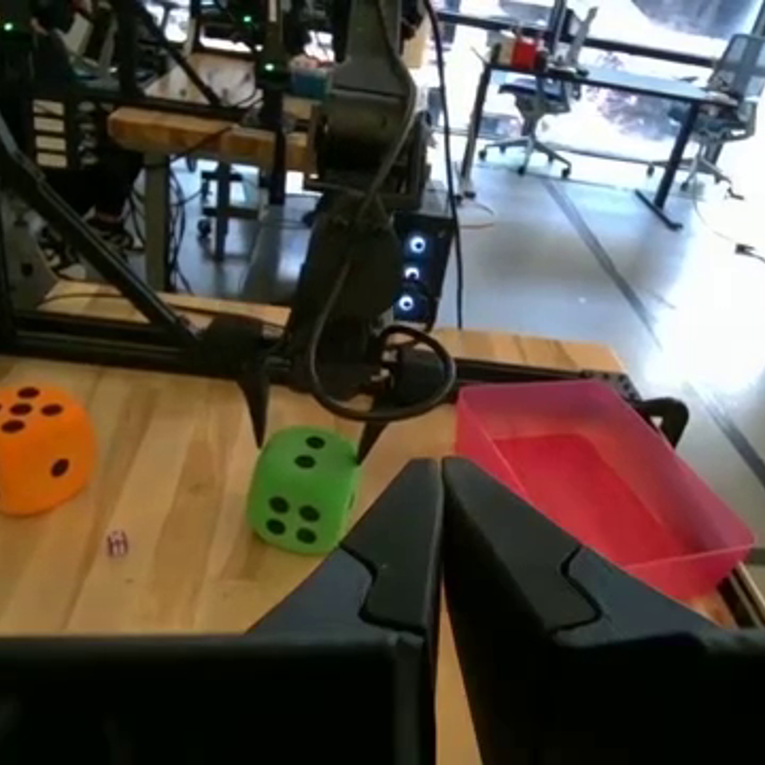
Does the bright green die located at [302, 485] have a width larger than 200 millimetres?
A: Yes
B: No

B

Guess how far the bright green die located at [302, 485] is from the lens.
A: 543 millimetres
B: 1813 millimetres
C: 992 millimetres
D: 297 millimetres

A

